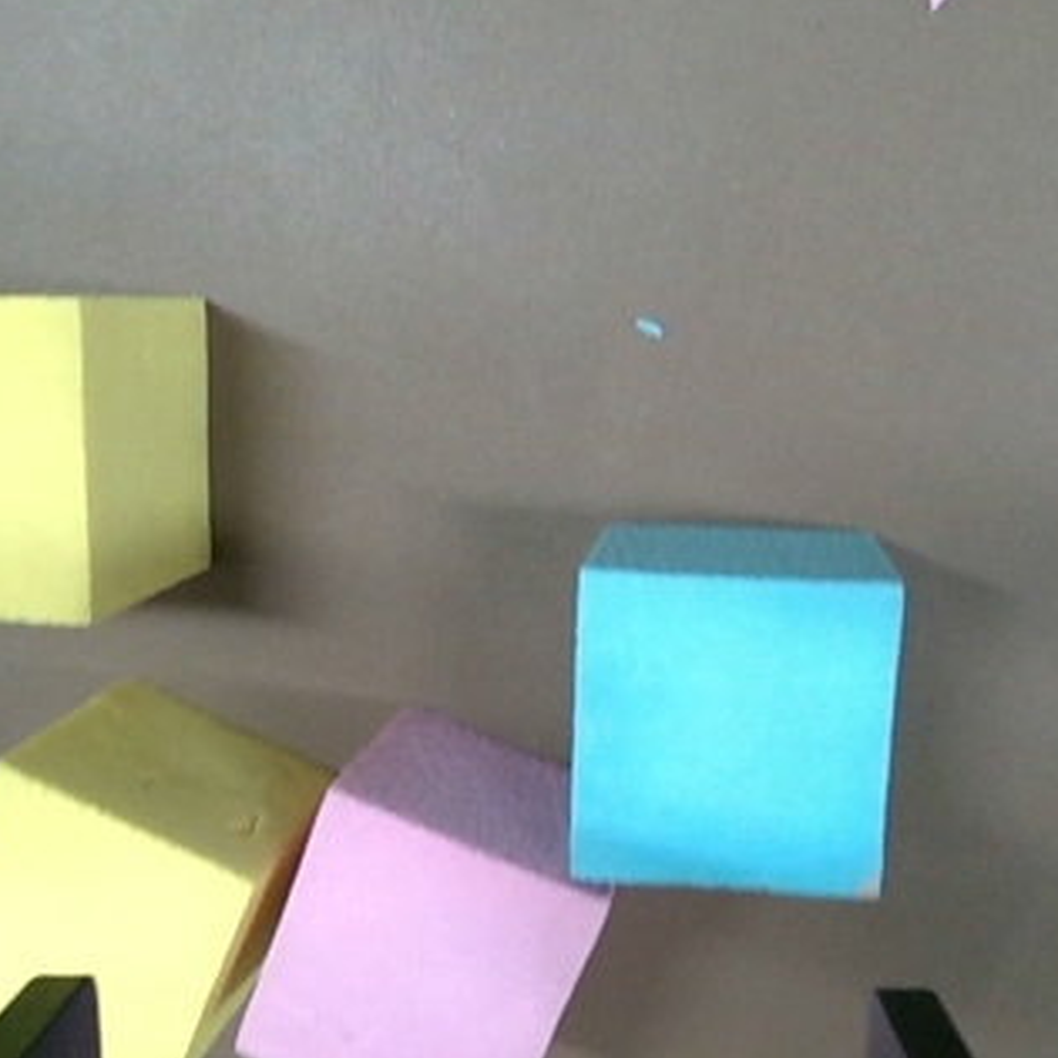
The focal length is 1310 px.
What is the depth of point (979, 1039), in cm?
31.0
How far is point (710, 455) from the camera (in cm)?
29.3
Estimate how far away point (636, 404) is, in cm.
29.3
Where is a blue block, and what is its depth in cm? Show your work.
Location: (740, 646)
Edge pixels: (576, 697), (891, 717)
Apparent size = √((891 − 576)² + (717 − 697)²) = 316 px
True size ≈ 5.8 cm
Distance = focal length × true size / apparent size = 1310 × 5.8 / 316 = 24.0 cm
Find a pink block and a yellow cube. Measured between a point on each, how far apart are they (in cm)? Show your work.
Pink block: at (434, 935), depth ≈ 25.8 cm
Yellow cube: at (1, 445), depth ≈ 25.0 cm
Difference in the image plane ≈ 12.7 cm
Depth difference = 25.8 − 25.0 = 0.8 cm
Distance = √(difference in the image plane² + depth difference²) = √(12.7² + 0.8²) = 12.7 cm
